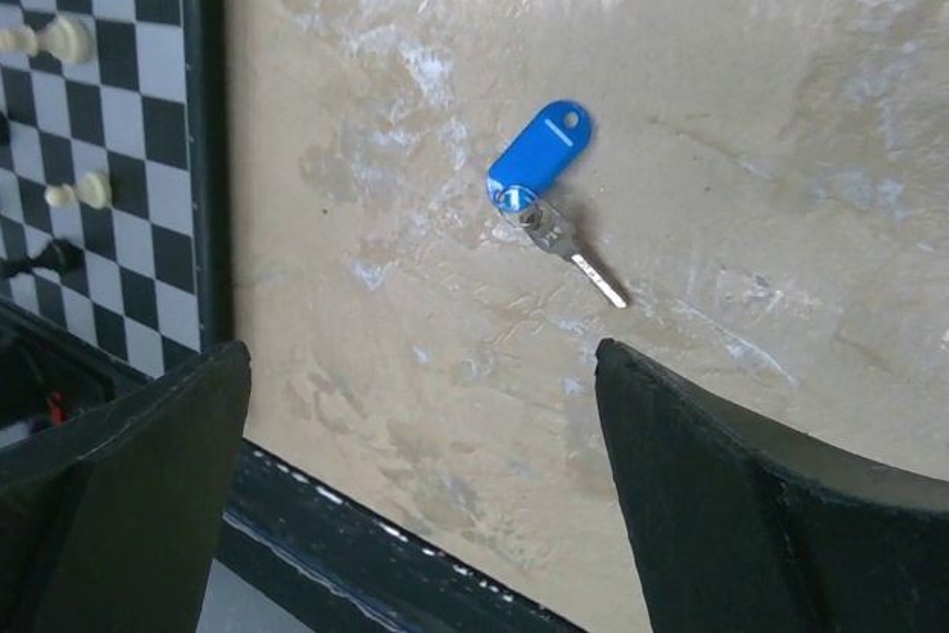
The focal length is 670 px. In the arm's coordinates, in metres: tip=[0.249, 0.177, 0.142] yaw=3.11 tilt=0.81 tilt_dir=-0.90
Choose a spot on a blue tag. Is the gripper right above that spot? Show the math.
Blue tag: at (552, 139)
Where the gripper would land: (612, 278)
Error right in the image ≈ -0.023 m
Error up in the image ≈ 0.052 m
Image right, in the arm's axes = (cos(yaw), sin(yaw)) = (cos(3.11), sin(3.11)) = (-1.000, 0.032)
Image up, in the arm's axes = (-sin(yaw), cos(yaw)) = (-0.032, -1.000)
Move = error right × image right + error up × image up = -0.023 × (-1.000, 0.032) + 0.052 × (-0.032, -1.000) = (0.021, -0.053) m
Target = tip + move = (0.249, 0.177) + (0.021, -0.053) = (0.270, 0.124) m
Distance to move = √(0.021² + (-0.053)²) = 0.057 m
Lined up (within 0.02 m)? 0.057 ≥ 0.02, so no
